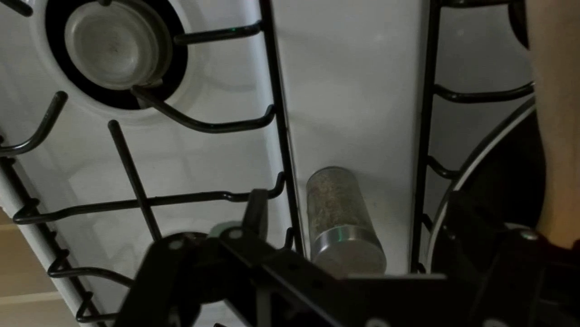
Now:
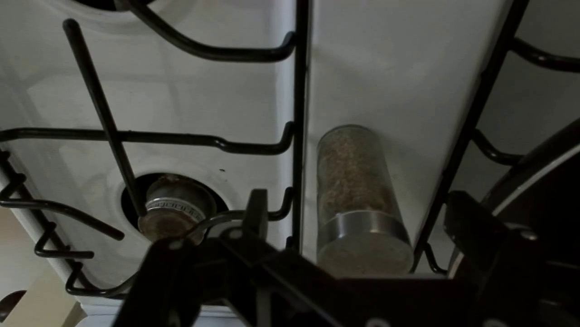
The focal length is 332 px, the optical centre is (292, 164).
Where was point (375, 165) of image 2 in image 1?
[350, 194]
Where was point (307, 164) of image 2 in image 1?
[301, 205]
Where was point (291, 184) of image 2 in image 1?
[291, 225]
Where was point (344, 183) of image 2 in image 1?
[326, 210]
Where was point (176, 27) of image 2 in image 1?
[186, 114]
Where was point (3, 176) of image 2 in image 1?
[51, 254]
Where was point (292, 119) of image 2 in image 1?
[282, 169]
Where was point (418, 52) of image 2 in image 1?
[367, 105]
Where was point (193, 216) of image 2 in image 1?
hidden
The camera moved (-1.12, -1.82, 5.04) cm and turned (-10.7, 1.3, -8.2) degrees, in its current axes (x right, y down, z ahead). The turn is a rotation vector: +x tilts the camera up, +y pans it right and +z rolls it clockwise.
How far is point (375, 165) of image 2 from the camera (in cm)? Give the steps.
Match in image 1: (350, 194)
Lens distortion: small
Corrected for the turn = (350, 194) rotated by (10.7, -1.3, 8.2) degrees = (342, 139)
Disparity in x = 342 - 375 = -33 px
Pixels from centre = 342 - 292 = 50 px
Depth = (focal length · move right - pixels from centre · move ahead) / disparity = (332 · (-1.12) - 50 · 5.04) / (-33) = (-371.84 - 252) / (-33) = -623.84 / (-33) = 18.9 cm
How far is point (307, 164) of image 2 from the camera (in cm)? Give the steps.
Match in image 1: (301, 205)
Lens distortion: small
Corrected for the turn = (301, 205) rotated by (10.7, -1.3, 8.2) degrees = (292, 143)
Disparity in y = 143 - 164 = -21 px
Pixels from centre = 143 - 164 = -21 px
Depth = (focal length · move down - pixels from centre · move ahead) / disparity = (332 · (-1.82) - (-21) · 5.04) / (-21) = (-604.24 - (-105.84)) / (-21) = -498.4 / (-21) = 23.7 cm
